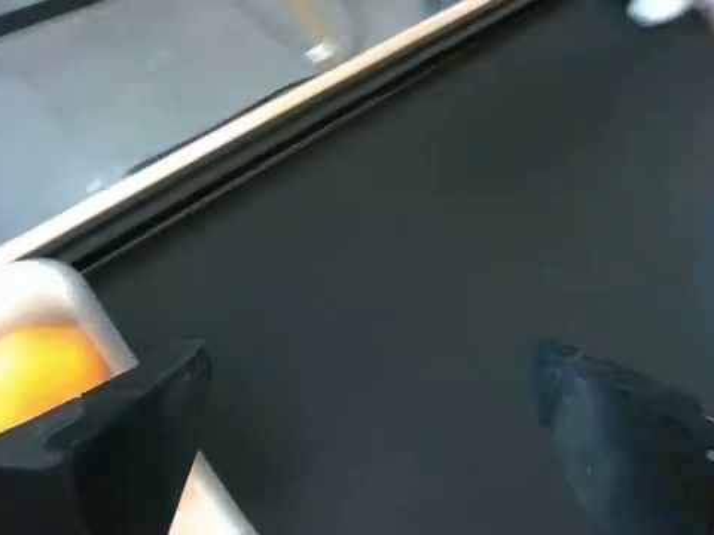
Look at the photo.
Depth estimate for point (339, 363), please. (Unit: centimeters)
approximately 31.1 centimeters
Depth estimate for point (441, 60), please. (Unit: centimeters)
approximately 42.0 centimeters
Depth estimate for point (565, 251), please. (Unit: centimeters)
approximately 38.5 centimeters
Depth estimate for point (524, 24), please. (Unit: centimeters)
approximately 46.8 centimeters
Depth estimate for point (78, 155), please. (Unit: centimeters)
approximately 118.0 centimeters
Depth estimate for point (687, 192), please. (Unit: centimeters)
approximately 44.4 centimeters
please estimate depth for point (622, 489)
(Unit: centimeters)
approximately 7.8 centimeters
